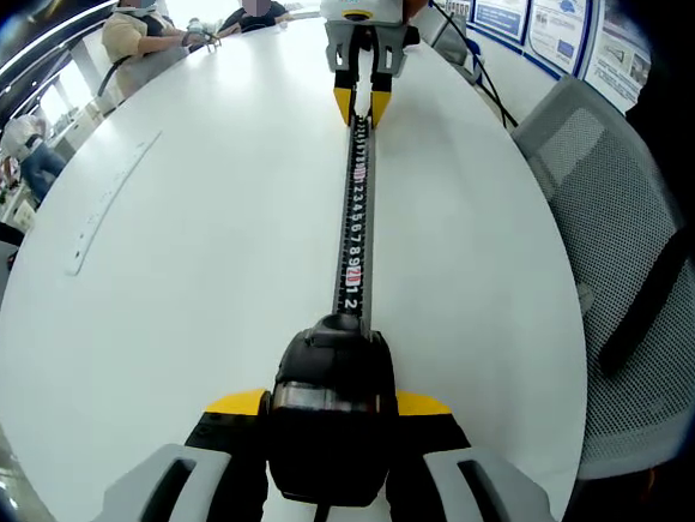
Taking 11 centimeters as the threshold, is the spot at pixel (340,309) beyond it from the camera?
Yes
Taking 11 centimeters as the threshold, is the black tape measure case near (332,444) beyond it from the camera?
No
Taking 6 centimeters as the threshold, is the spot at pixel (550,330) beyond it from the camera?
Yes
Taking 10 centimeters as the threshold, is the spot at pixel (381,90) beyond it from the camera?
Yes
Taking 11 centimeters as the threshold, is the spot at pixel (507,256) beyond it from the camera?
Yes
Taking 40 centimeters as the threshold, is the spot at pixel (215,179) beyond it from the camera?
No
